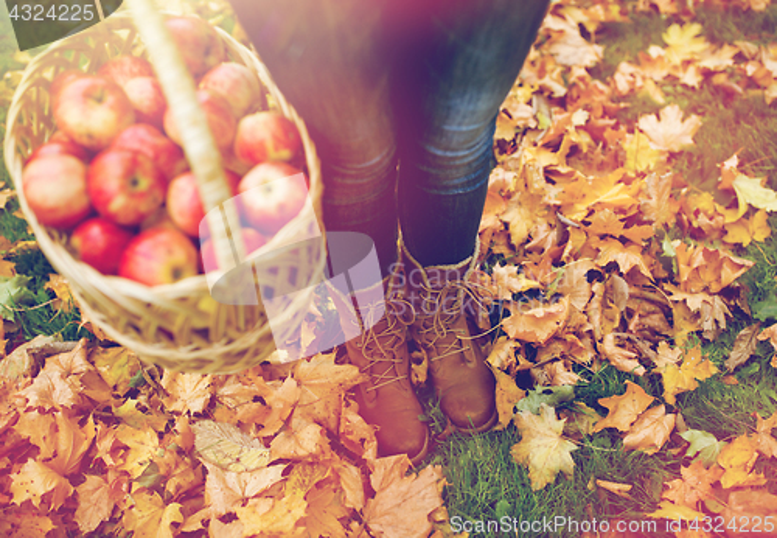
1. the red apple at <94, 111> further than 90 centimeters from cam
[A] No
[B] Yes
[A]
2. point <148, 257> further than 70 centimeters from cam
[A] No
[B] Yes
[A]
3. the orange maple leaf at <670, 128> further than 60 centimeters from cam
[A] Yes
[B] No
[A]
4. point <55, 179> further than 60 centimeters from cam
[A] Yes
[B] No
[B]
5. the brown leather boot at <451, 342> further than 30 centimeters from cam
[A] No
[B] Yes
[B]
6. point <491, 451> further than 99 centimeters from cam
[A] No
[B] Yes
[A]
